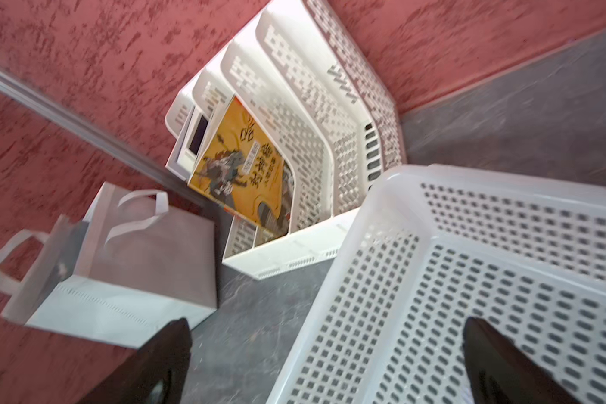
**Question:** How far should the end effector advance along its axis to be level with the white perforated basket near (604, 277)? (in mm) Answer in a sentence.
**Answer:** The remaining forward travel before the fingers are even with the white perforated basket near (604, 277) is 126 millimetres.

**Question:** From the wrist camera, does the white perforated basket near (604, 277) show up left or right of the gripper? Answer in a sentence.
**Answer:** To bring the tool in line with the white perforated basket near (604, 277), nudge it right.

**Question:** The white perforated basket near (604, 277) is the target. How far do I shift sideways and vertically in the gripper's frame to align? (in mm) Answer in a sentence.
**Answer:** The alignment correction needed for the white perforated basket near (604, 277) in the gripper frame is 243 millimetres to the right and 100 millimetres down.

